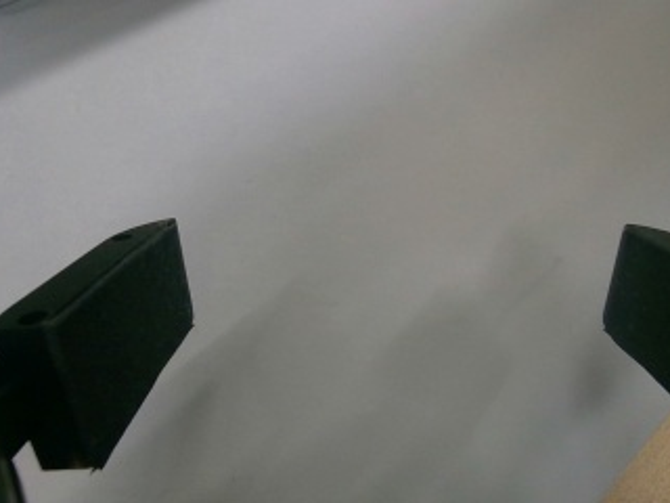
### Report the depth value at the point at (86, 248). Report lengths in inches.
5.3

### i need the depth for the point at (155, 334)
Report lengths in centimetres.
8.4

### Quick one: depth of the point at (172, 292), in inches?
3.5

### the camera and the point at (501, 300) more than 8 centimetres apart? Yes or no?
yes

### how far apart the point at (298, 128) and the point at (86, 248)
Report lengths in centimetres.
7.3

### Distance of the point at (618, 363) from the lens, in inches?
4.5

